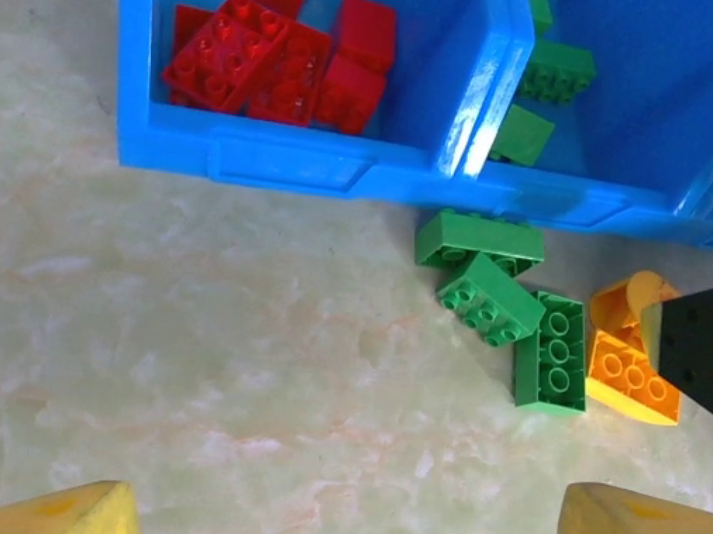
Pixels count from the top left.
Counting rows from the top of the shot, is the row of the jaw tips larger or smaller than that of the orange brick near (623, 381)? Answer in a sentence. The row number is larger for the jaw tips.
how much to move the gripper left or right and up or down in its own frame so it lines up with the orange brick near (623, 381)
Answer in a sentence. Move the gripper 15.5 cm right and 11.8 cm down.
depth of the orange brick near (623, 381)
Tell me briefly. Close to 31.0 cm.
